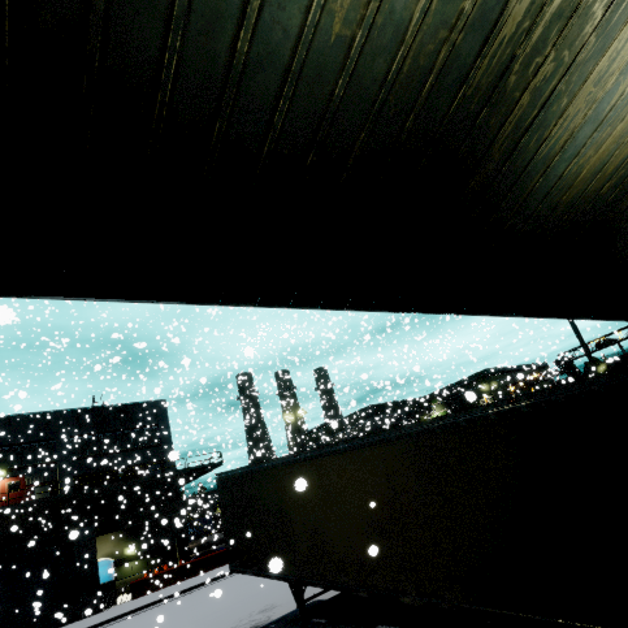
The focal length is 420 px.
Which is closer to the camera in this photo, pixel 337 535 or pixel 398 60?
pixel 398 60

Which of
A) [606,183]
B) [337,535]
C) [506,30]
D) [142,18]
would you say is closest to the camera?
[142,18]

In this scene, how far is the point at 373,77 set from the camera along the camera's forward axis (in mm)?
3962

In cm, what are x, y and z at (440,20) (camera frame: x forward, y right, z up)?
(390, 115, 263)

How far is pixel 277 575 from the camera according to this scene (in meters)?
9.91

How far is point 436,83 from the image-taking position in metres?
4.30

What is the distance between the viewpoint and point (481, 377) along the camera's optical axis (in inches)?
2924

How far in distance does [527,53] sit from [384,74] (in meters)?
1.83

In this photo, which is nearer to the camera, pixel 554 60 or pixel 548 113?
pixel 554 60

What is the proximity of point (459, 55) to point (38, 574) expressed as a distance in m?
31.3

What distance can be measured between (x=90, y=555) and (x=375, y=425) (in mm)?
56765

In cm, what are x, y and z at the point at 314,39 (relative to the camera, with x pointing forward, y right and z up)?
(353, 1, 220)

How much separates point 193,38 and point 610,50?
4985 millimetres

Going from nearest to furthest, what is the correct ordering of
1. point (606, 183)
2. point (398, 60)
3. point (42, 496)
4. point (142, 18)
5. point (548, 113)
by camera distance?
point (142, 18), point (398, 60), point (548, 113), point (606, 183), point (42, 496)

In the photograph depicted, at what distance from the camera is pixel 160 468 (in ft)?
111

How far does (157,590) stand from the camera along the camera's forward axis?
25.6 m

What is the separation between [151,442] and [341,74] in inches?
1556

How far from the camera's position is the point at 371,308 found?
630cm

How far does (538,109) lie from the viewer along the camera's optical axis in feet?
17.0

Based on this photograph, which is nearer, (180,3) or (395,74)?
(180,3)

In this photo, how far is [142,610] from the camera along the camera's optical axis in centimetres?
2118

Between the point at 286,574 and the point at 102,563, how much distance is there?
28.0 meters

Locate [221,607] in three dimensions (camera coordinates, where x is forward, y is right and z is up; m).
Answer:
(16.24, -3.71, -11.97)
